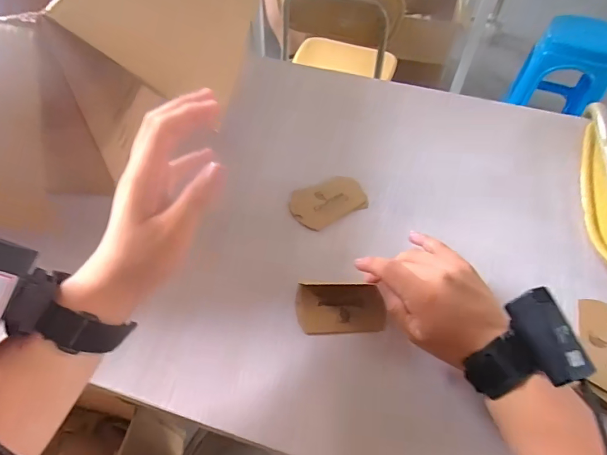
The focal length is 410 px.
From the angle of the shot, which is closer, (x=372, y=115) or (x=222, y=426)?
(x=222, y=426)

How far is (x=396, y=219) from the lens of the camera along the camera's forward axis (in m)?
0.51

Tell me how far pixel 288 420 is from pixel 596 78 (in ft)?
5.75

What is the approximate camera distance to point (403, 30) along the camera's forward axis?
2.17 metres

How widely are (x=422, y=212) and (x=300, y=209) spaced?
0.15 metres

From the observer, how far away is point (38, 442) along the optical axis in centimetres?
28.4

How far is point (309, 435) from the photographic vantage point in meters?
0.36

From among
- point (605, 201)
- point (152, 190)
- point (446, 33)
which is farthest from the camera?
point (446, 33)

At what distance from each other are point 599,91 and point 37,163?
1762 millimetres

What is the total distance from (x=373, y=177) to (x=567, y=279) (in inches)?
10.32

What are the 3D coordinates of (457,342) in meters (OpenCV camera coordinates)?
(0.132, 0.098, 0.348)

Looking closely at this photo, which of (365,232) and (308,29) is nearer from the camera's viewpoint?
(365,232)

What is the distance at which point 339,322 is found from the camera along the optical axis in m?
0.42

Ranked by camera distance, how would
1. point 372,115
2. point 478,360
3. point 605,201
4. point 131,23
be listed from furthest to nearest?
point 372,115, point 605,201, point 131,23, point 478,360

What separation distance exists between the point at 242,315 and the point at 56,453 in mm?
572

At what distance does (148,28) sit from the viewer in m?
0.44

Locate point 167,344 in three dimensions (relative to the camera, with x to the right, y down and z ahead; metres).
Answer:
(-0.137, 0.117, 0.408)

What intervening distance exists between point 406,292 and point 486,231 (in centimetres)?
20.8

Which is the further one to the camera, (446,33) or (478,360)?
(446,33)

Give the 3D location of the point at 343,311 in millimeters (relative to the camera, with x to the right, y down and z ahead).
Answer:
(42, 89, 429)

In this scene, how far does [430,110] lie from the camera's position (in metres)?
0.64

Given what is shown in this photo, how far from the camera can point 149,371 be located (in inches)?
15.21

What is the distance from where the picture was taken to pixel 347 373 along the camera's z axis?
1.288ft
